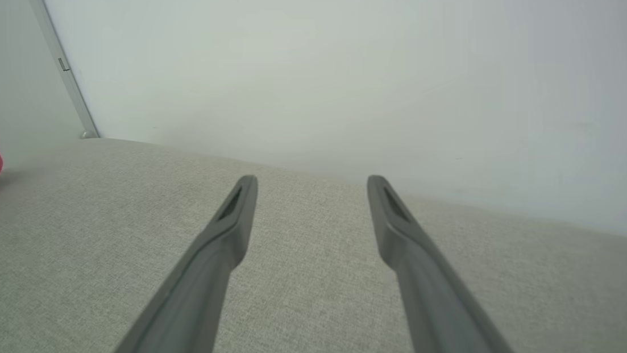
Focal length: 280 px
the point at (476, 155) distance from viewpoint (centimetres) = 48
the point at (86, 179) range from camera (centimetres) = 39
3D distance between the point at (124, 15) and the point at (476, 155) (centimetres) = 80
spatial distance the point at (134, 86) to the point at (130, 128) (centimetres) = 15
farther item, the point at (130, 128) vs the point at (170, 209) = point at (130, 128)
